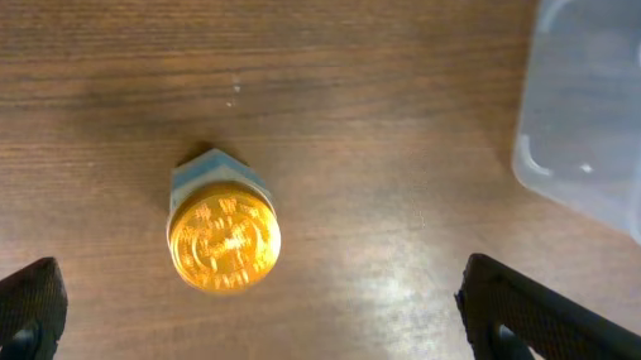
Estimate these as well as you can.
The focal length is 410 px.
Side to side, the width of the small gold-capped bottle is about 3.7 centimetres.
Measured from the camera, the small gold-capped bottle is 14.3 centimetres away.
Along its longest axis, the small gold-capped bottle measures 5.7 centimetres.
